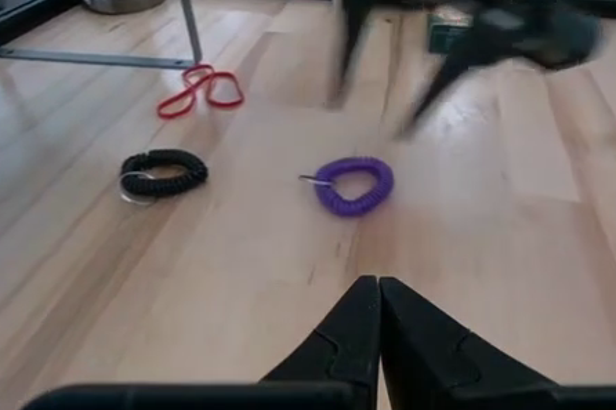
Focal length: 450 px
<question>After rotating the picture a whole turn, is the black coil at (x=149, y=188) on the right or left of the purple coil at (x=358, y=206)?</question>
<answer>left</answer>
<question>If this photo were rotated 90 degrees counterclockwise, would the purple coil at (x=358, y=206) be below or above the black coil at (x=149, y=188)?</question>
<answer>above</answer>
